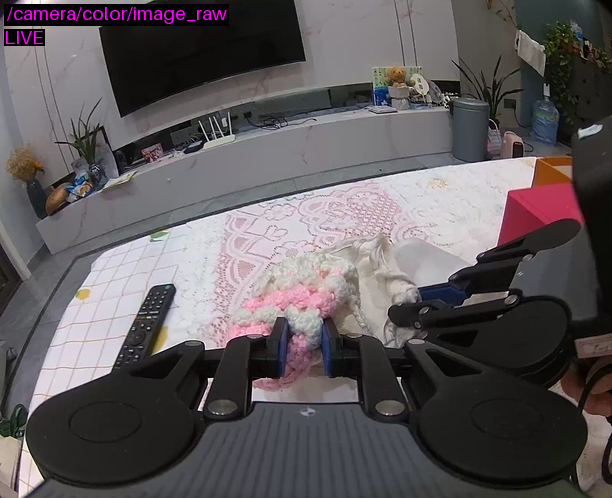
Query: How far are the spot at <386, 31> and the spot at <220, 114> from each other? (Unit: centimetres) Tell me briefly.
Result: approx 121 cm
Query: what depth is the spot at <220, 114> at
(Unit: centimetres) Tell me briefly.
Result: The camera is 153 cm from the spot at <220, 114>.
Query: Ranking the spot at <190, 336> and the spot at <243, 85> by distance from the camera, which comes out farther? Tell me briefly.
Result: That's the spot at <243, 85>.
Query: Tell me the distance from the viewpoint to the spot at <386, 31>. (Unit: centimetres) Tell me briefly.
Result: It's 135 cm away.
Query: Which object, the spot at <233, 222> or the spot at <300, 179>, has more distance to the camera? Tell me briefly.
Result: I think the spot at <300, 179>.
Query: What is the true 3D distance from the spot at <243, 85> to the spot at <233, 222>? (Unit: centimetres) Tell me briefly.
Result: Straight line: 142 cm.
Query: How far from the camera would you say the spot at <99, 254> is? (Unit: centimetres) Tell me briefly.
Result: It's about 139 cm away.
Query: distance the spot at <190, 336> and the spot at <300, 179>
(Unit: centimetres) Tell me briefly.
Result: approx 143 cm
